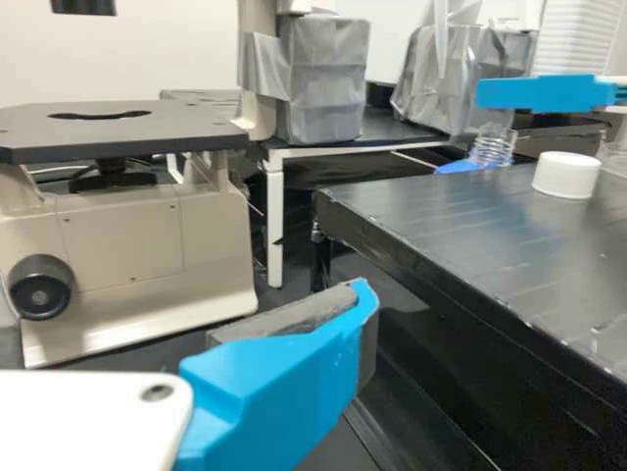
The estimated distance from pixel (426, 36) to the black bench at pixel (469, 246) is 0.367 meters.
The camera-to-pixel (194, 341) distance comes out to 0.385 meters.
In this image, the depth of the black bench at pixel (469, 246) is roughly 0.224 meters.
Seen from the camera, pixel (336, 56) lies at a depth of 0.397 meters.
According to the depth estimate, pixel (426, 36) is 0.500 meters from the camera.
